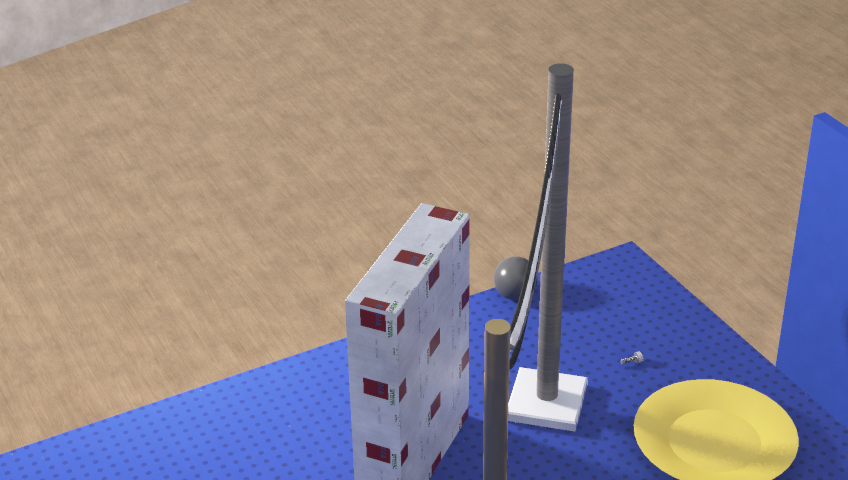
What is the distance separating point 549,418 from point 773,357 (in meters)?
1.662

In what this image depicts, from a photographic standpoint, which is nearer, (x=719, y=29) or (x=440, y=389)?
(x=440, y=389)

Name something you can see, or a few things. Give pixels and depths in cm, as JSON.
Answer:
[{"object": "ball", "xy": [511, 277], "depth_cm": 195.1}, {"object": "plate", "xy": [715, 432], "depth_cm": 177.0}]

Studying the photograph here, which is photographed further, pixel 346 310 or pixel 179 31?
pixel 179 31

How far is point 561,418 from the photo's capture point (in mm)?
1777

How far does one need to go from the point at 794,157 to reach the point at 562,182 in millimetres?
2501

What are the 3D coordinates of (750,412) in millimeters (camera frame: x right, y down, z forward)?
(380, 201, 1790)

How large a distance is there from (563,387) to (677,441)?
151 mm

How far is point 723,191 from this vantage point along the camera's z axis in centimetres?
386.0

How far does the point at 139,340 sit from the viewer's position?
339.9 cm

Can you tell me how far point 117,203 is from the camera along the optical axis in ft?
12.636

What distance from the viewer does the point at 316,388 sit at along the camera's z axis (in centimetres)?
184.9

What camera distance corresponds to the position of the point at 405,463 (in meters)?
1.628

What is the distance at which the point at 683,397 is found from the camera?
1.810 m

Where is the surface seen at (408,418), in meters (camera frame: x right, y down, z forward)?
(-0.016, 0.186, 1.604)

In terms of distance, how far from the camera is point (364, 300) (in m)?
1.518

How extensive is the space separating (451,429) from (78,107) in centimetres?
274.6

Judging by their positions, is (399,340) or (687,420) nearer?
(399,340)
